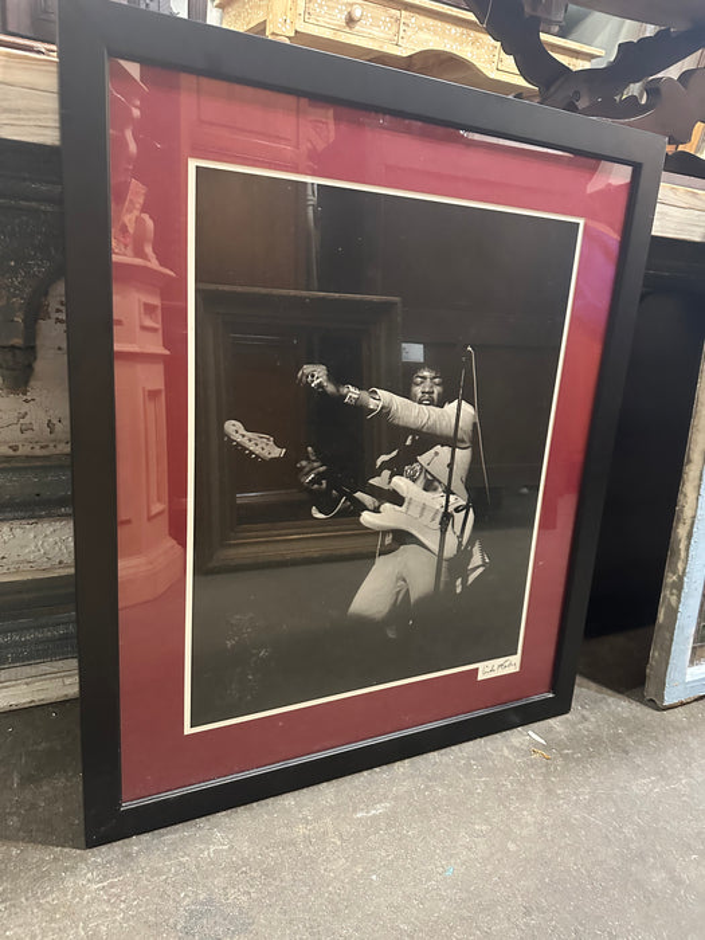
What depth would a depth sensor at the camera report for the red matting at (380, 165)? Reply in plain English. 743 mm.
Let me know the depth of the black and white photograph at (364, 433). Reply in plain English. Roughly 807 mm from the viewpoint.
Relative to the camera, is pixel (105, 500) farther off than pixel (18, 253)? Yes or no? no
